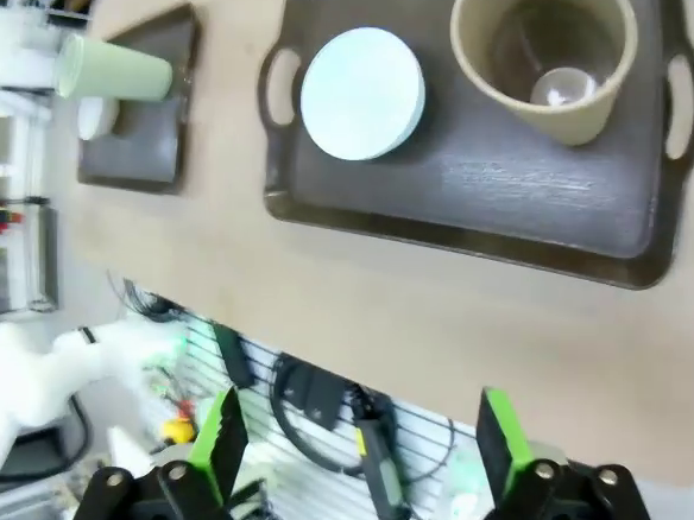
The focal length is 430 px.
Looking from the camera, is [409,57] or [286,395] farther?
[286,395]

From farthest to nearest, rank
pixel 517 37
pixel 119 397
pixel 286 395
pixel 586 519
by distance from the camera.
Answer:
1. pixel 119 397
2. pixel 286 395
3. pixel 517 37
4. pixel 586 519

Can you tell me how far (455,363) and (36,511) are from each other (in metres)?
3.627

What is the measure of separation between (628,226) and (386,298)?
0.750 ft

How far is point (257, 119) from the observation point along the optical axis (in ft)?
1.577

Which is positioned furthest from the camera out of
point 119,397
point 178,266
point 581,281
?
point 119,397

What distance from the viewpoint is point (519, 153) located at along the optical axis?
32.3 cm

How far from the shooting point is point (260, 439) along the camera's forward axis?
753mm

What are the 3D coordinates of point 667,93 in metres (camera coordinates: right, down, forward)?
(0.243, -0.131, 0.247)

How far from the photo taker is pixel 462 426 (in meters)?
0.524

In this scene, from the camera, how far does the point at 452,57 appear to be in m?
0.343

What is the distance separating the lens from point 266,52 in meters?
0.420

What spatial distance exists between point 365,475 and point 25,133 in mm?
4005

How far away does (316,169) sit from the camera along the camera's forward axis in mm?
438

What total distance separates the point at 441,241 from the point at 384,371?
14.8 centimetres

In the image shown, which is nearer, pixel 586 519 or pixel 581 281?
pixel 586 519

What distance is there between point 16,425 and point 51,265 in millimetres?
3354

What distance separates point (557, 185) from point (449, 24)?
173 millimetres

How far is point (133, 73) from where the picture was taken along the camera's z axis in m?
0.510

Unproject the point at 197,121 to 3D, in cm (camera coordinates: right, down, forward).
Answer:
(-20.2, -18.9, 54.2)

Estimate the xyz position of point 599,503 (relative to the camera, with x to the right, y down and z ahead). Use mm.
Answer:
(57, 55, 74)

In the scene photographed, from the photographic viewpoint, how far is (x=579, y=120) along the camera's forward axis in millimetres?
191

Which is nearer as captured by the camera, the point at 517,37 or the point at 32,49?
the point at 517,37
